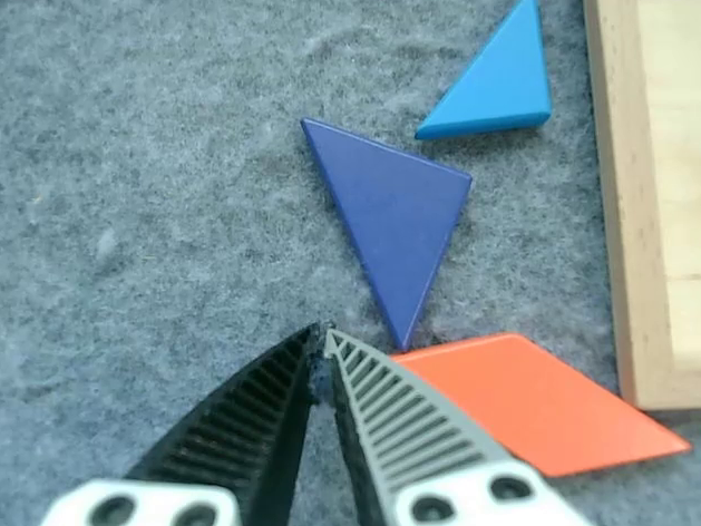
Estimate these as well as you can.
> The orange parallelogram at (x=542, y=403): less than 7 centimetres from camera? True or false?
False
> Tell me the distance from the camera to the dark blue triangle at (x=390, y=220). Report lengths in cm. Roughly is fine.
13 centimetres from the camera.
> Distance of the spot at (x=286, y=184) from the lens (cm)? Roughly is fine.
14 centimetres from the camera.
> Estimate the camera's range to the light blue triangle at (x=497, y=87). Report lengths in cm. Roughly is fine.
That's 13 centimetres.
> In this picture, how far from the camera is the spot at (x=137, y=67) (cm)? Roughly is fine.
15 centimetres.
